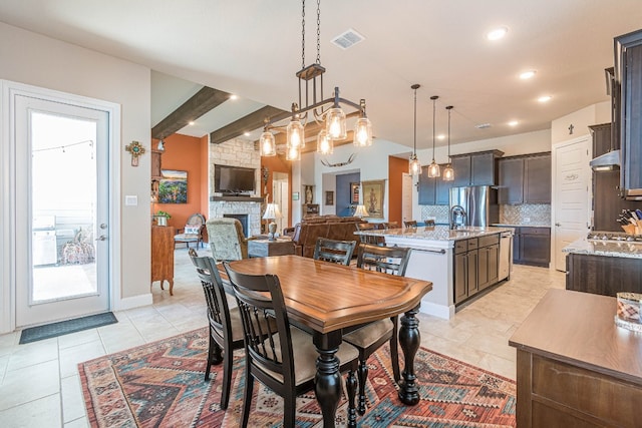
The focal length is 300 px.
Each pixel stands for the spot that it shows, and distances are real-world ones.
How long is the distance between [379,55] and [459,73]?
116 centimetres

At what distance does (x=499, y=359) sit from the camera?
237cm

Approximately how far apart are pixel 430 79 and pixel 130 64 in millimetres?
3658

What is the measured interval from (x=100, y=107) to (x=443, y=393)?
13.7 ft

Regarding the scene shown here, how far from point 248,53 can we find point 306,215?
8260mm

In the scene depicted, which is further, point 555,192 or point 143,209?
point 555,192

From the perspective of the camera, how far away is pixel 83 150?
3246 mm

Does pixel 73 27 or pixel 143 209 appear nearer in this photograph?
pixel 73 27

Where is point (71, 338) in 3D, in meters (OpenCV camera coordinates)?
(-2.24, 1.12, 2.69)

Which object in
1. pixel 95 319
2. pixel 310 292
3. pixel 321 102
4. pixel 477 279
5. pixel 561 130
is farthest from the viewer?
pixel 561 130

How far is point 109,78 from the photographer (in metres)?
3.34

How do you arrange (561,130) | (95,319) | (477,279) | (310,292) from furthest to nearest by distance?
1. (561,130)
2. (477,279)
3. (95,319)
4. (310,292)

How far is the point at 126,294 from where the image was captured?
3463 mm

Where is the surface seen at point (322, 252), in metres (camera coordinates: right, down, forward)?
(0.01, 0.33, 2.63)

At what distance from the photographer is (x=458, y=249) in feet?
11.1

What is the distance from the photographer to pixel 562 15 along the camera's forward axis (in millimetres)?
2574

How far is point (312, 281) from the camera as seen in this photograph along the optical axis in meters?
1.86

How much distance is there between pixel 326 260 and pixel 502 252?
338 centimetres

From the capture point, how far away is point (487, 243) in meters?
4.05

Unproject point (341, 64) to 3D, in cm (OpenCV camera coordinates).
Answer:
(24, -173, 347)

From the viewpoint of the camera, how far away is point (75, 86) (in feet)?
10.3

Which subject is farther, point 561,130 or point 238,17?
point 561,130

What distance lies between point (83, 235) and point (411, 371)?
3531 mm
